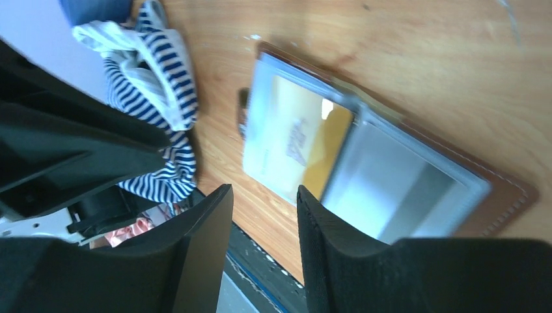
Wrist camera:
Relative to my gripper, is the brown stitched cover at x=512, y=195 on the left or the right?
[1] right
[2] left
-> 1
